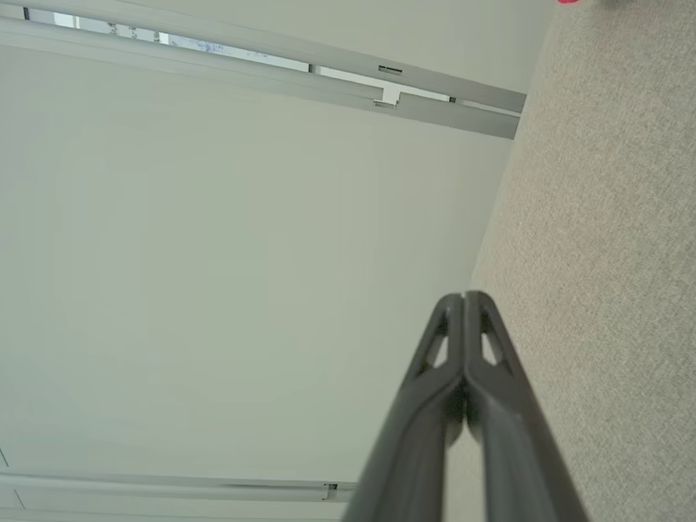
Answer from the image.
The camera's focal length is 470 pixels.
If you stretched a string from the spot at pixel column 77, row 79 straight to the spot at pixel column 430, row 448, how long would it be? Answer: 84.6 cm
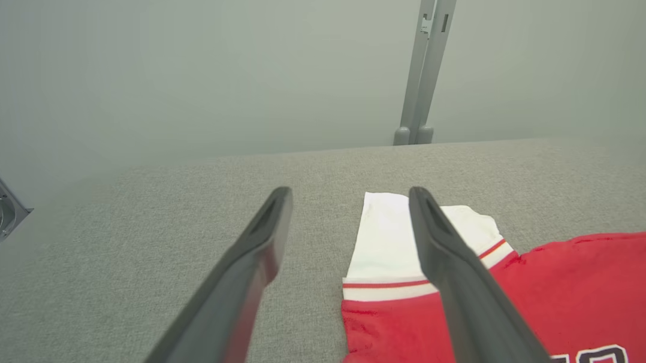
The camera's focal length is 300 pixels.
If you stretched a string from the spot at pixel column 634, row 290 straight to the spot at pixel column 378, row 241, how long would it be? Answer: 23.4 cm
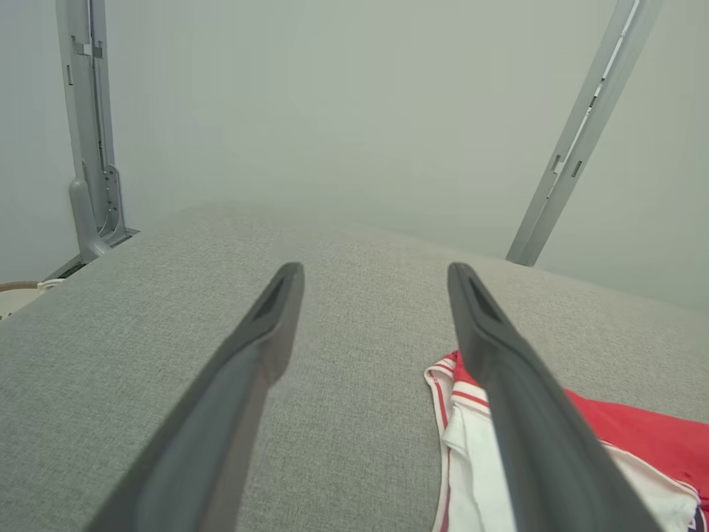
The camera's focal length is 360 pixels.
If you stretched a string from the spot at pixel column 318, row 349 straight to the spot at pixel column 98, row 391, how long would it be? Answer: 15.2 cm
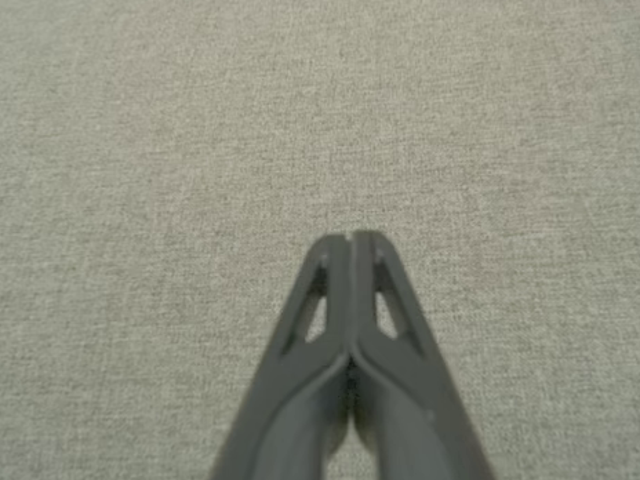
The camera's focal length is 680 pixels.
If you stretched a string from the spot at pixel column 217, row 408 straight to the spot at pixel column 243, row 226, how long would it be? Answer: 5.9 cm
